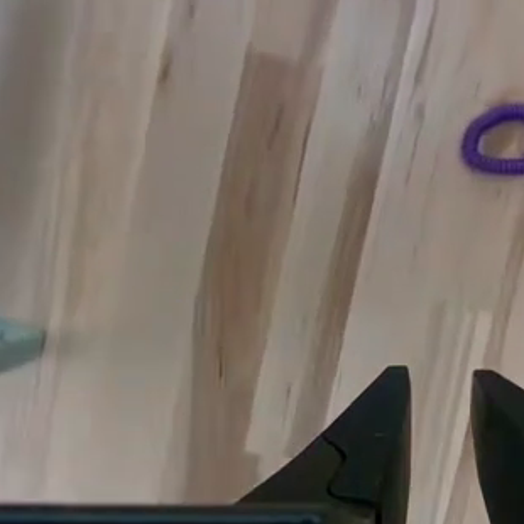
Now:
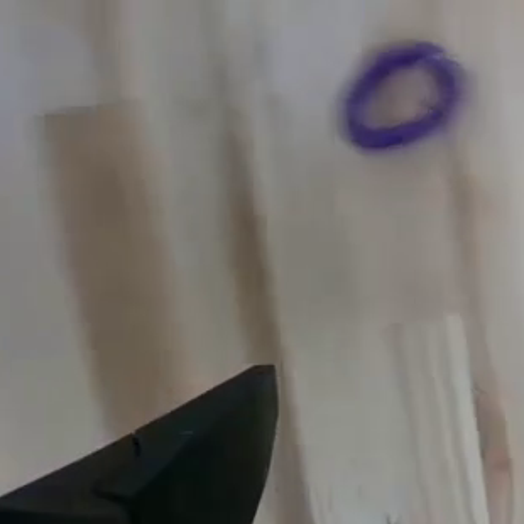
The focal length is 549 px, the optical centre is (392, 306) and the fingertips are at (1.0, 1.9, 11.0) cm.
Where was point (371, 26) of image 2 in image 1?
[509, 83]
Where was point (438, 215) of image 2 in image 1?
[504, 237]
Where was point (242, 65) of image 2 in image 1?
[408, 74]
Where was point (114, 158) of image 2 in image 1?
[290, 104]
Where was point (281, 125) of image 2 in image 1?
[419, 128]
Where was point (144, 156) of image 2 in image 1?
[312, 111]
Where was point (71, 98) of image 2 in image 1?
[280, 47]
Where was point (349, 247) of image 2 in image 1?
[432, 235]
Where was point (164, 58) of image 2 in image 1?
[355, 47]
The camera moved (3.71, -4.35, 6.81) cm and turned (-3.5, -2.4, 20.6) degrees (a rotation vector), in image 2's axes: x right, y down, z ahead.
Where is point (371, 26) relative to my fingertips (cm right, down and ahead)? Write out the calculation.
Same point in image 1: (509, 83)
Lens distortion: small
Corrected for the turn = (509, 83) rotated by (3.5, 2.4, -20.6) degrees = (441, 9)
Shift in x = 441 − 371 = 70 px
Pixels from centre = 441 − 392 = 49 px
Depth = (focal length × move right − pixels from centre × move ahead) / shift = (549 × 3.71 − 49 × 6.81) / 70 = (2036.79 − 333.69) / 70 = 1703.1 / 70 = 24.3 cm
Right of the camera ≈ -1.0 cm
Down from the camera ≈ -12.5 cm
Offset = (right, down, depth) − fingertips = (-1.0, -12.5, 24.3) − (1.0, 1.9, 11.0) = (-2.0, -14.4, 13.3) cm
Would the fingertips close on that exact spot? no
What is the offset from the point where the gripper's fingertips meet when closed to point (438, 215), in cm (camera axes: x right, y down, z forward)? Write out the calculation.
Same point in image 1: (504, 237)
Lens distortion: small
Corrected for the turn = (504, 237) rotated by (3.5, 2.4, -20.6) degrees = (491, 163)
Shift in x = 491 − 438 = 53 px
Pixels from centre = 491 − 392 = 99 px
Depth = (focal length × move right − pixels from centre × move ahead) / shift = (549 × 3.71 − 99 × 6.81) / 53 = (2036.79 − 674.19) / 53 = 1362.6 / 53 = 25.7 cm
Right of the camera = (x − centre x) × depth / focal length = (438 − 392) × 25.7 / 549 = 2.2 cm
Down from the camera = (y − centre y) × depth / focal length = (215 − 306) × 25.7 / 549 = -4.3 cm
Offset = (right, down, depth) − fingertips = (2.2, -4.3, 25.7) − (1.0, 1.9, 11.0) = (1.2, -6.2, 14.7) cm
Would the fingertips close on that exact spot? no
